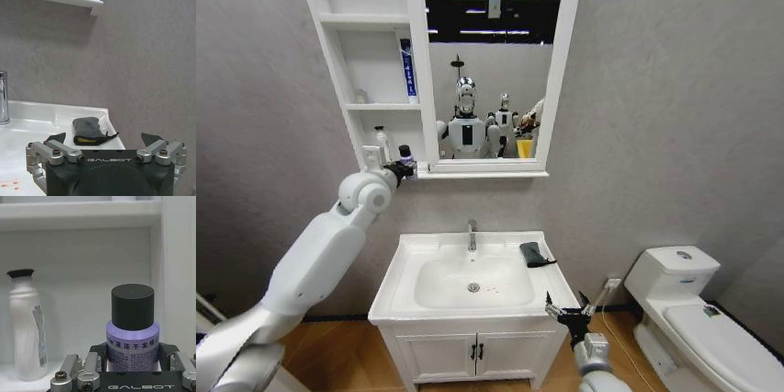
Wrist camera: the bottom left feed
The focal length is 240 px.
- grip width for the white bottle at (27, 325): 4.0 cm
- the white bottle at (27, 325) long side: 14.6 cm
